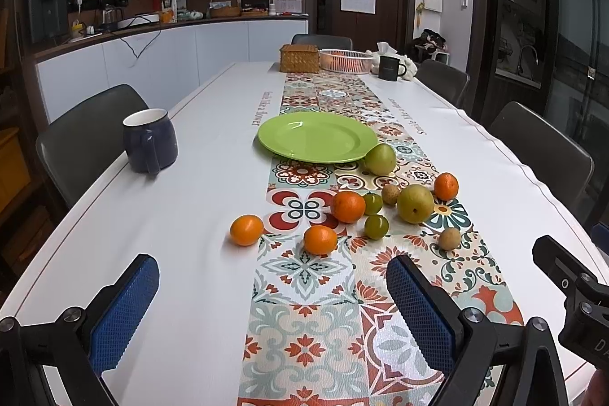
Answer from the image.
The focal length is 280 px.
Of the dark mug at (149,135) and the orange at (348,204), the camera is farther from the dark mug.
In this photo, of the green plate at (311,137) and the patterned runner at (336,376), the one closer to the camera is the patterned runner.
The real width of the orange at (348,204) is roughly 4 cm.
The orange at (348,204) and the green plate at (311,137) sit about 24 cm from each other.
